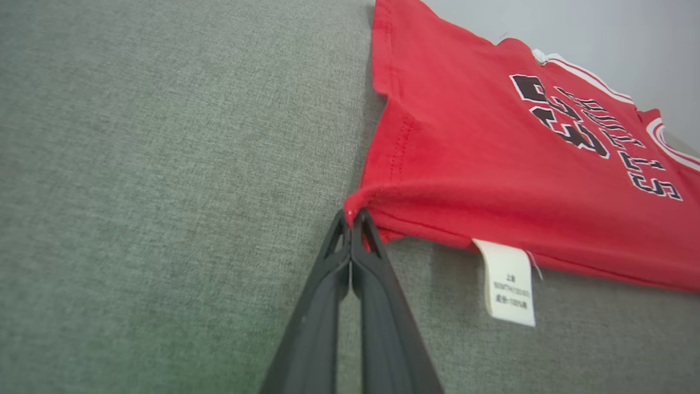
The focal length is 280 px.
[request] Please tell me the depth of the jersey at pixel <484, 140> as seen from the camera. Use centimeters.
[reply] ~18.4 centimeters
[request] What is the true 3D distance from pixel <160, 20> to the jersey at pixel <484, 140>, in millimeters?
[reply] ~216 millimeters
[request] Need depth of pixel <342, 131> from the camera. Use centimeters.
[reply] ~15.2 centimeters
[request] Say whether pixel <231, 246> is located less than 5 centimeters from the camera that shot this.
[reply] no
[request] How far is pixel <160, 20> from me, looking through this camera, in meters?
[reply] ~0.164 meters
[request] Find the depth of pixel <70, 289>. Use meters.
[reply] ~0.084 meters
